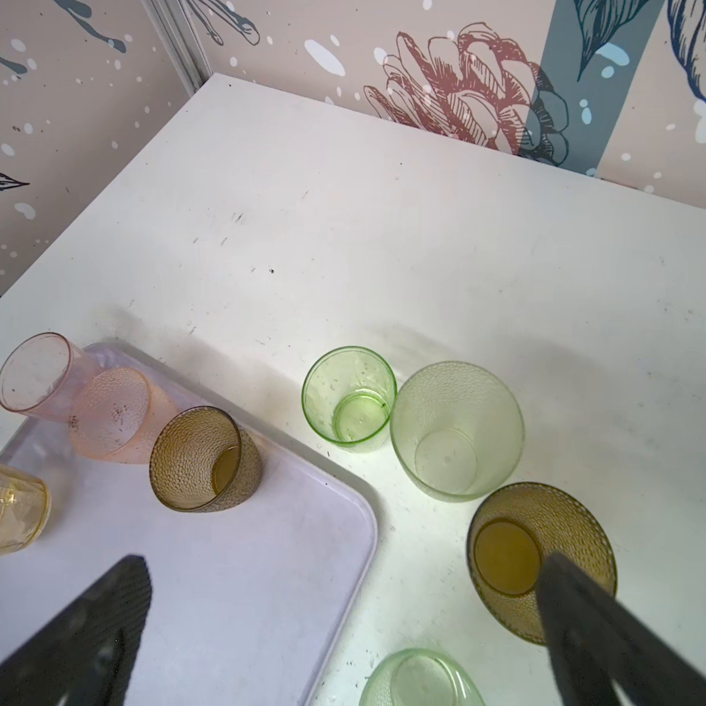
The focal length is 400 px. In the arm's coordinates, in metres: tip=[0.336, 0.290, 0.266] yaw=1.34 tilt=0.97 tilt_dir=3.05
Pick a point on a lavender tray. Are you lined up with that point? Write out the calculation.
Lavender tray: at (222, 587)
Where the gripper would land if lowered vertically: (403, 572)
Offset right in the picture ≈ -0.151 m
Offset up in the picture ≈ -0.009 m
Picture right, in the arm's axes = (cos(yaw), sin(yaw)) = (cos(1.34), sin(1.34)) = (0.229, 0.973)
Picture up, in the arm's axes = (-sin(yaw), cos(yaw)) = (-0.973, 0.229)
Move = offset right × picture right + offset up × picture up = -0.151 × (0.229, 0.973) + (-0.009) × (-0.973, 0.229) = (-0.026, -0.149) m
Target = tip + move = (0.336, 0.290) + (-0.026, -0.149) = (0.310, 0.141) m
Length of the move = √((-0.026)² + (-0.149)²) = 0.151 m
Lined up (within 0.02 m)? 0.151 ≥ 0.02, so no
